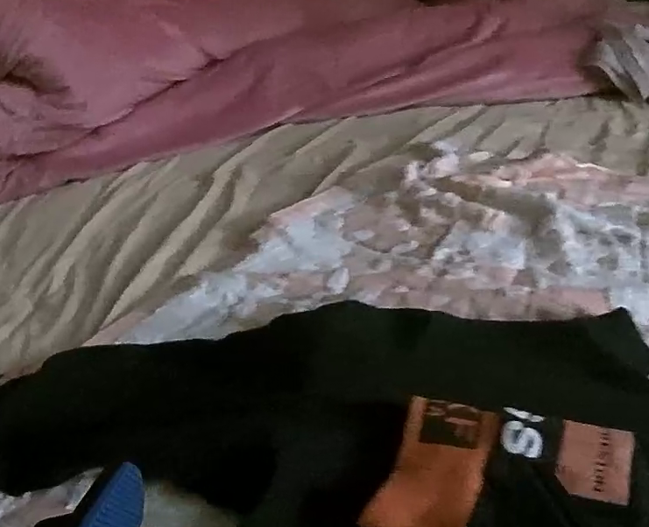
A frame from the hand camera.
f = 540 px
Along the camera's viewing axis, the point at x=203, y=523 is 0.242 m out.
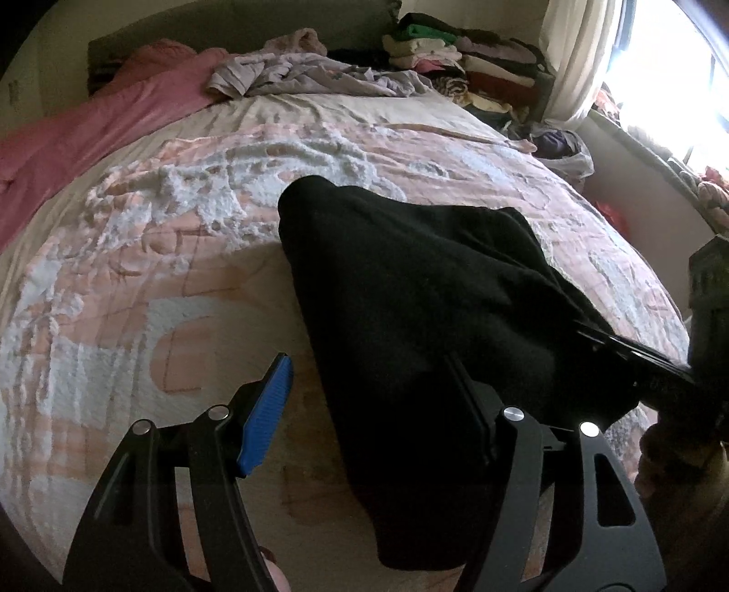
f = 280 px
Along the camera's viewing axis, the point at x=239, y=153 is 0.331 m out.
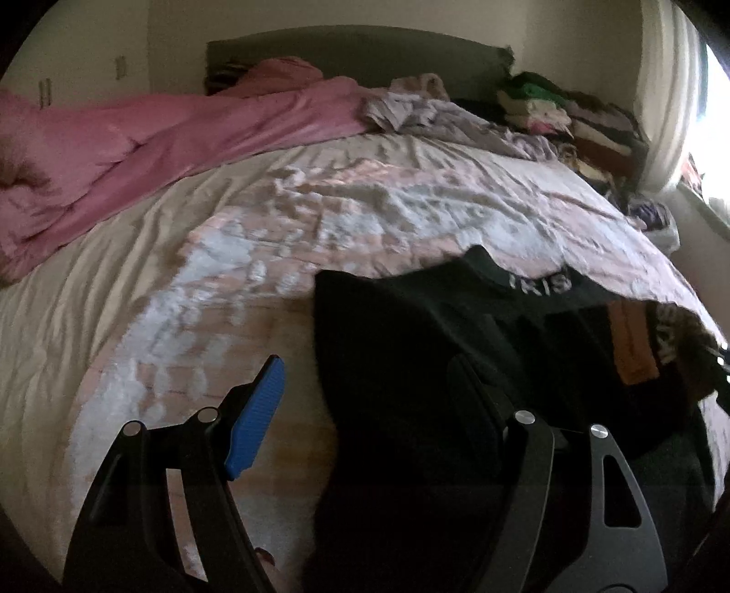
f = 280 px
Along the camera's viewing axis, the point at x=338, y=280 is 0.190 m out.
